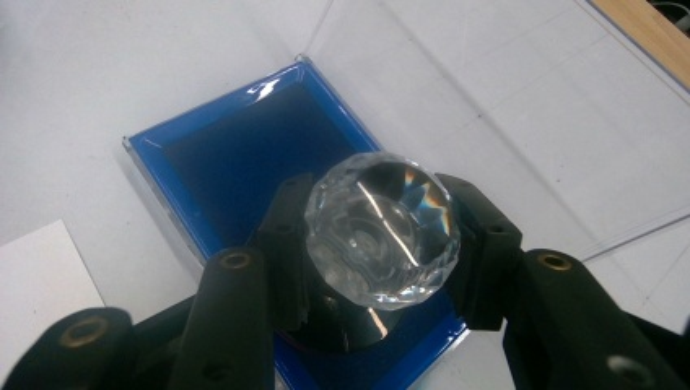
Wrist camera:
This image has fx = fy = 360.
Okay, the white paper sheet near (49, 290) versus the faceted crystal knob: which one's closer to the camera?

faceted crystal knob

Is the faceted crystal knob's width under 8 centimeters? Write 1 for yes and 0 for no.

1

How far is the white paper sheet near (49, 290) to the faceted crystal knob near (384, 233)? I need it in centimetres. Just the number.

12

